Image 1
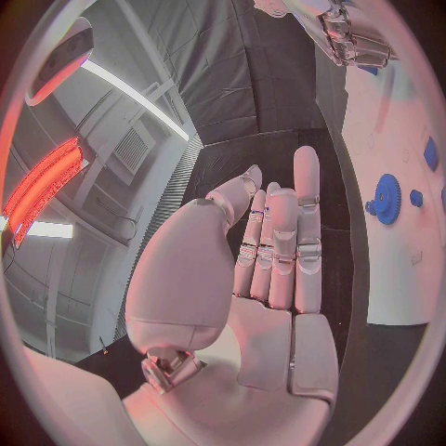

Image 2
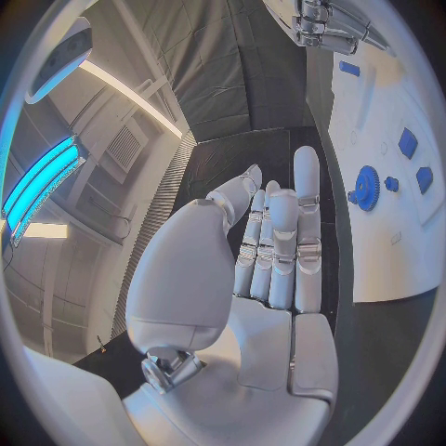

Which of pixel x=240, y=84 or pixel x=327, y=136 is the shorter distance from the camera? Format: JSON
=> {"estimate": "pixel x=327, y=136"}
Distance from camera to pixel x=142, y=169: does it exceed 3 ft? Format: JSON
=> {"estimate": true}
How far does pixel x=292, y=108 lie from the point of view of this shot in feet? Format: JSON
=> {"estimate_ft": 3}
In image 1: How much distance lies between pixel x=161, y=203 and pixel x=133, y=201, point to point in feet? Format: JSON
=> {"estimate_ft": 2}
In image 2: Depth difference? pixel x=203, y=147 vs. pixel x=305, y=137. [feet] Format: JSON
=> {"estimate_ft": 2}
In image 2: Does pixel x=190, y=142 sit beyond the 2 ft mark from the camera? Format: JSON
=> {"estimate": true}
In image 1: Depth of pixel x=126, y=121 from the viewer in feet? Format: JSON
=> {"estimate_ft": 4}
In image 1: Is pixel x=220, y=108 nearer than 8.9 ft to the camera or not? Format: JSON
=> {"estimate": true}
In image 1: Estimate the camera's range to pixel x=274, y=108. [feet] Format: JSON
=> {"estimate_ft": 3}
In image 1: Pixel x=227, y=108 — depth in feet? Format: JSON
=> {"estimate_ft": 4}
